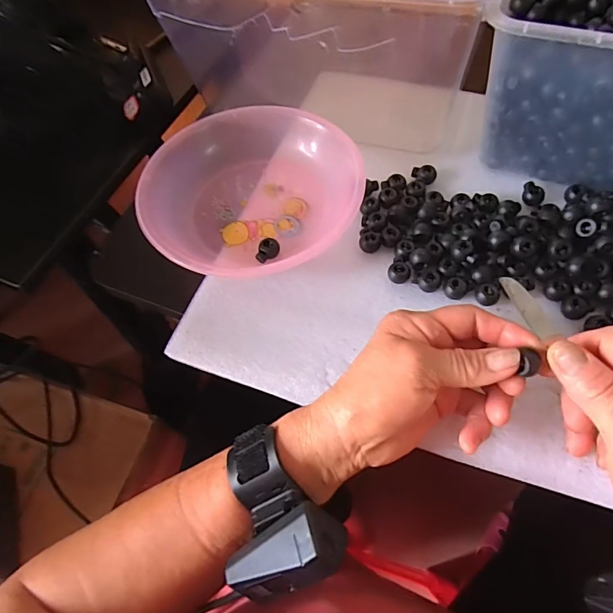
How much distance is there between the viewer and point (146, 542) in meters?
0.268

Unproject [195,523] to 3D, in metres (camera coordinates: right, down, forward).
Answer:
(-0.066, 0.130, 0.267)

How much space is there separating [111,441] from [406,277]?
1.483 feet

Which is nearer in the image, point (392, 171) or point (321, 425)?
point (321, 425)

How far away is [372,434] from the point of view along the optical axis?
0.255m

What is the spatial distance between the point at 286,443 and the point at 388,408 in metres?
0.066

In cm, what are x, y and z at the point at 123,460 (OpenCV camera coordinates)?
(-23.4, 19.7, 56.8)

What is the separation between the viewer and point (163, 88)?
18.66 inches

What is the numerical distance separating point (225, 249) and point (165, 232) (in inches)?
2.03

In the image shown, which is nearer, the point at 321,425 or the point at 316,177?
the point at 321,425

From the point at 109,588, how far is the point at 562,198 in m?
0.448

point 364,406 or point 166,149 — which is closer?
point 364,406

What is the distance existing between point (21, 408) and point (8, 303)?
2.551ft

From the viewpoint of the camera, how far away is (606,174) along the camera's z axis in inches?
14.57

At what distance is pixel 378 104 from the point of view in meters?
0.449

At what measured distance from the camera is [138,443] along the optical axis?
0.580 m

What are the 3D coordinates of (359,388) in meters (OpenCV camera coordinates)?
(0.031, 0.048, 0.260)

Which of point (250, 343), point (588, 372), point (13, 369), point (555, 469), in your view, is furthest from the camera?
point (13, 369)

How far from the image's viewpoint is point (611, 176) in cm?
36.9

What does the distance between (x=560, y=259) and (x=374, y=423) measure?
20.8cm

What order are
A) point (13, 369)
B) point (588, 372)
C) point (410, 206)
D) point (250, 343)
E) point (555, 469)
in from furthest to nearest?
point (13, 369) → point (410, 206) → point (250, 343) → point (555, 469) → point (588, 372)

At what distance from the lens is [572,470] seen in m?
0.287

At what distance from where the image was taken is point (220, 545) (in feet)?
0.880
